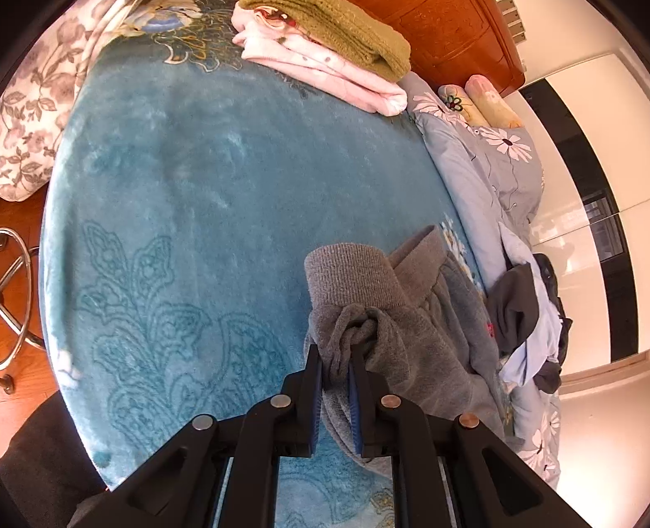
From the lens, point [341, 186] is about 24 cm away.
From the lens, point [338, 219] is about 22 cm away.
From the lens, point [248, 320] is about 14 cm away.
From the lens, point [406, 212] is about 32 cm away.
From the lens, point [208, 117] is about 17 cm away.
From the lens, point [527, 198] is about 78 cm away.
